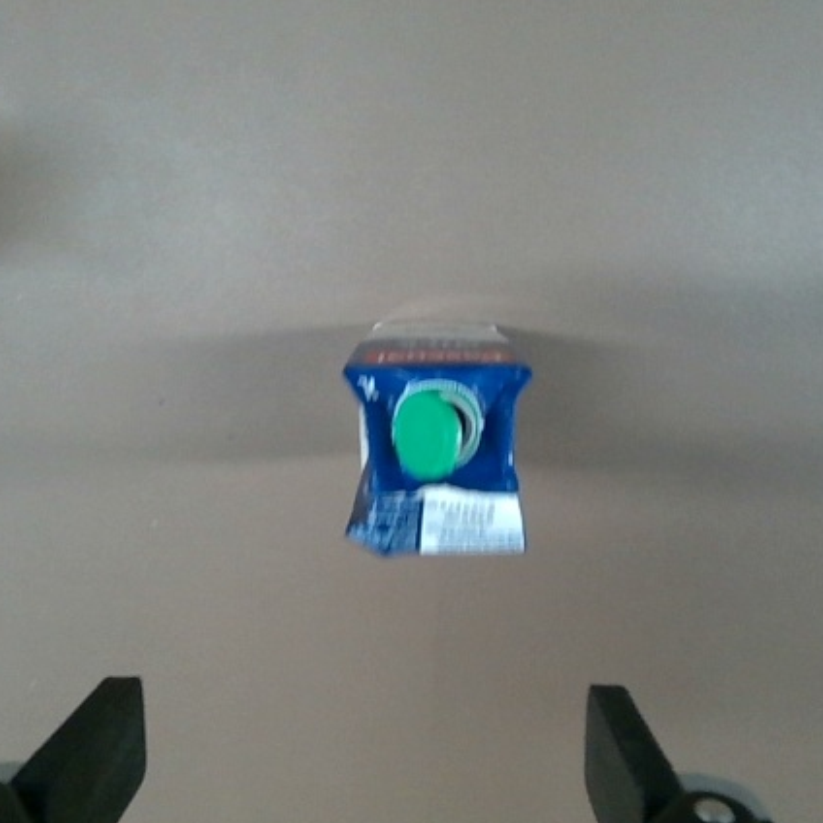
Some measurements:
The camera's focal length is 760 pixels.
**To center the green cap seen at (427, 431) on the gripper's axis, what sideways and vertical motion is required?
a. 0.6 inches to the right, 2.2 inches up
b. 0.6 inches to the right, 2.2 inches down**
a.

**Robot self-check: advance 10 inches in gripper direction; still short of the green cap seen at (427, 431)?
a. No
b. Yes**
a.

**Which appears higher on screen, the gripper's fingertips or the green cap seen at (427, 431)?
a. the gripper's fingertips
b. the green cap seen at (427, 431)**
b.

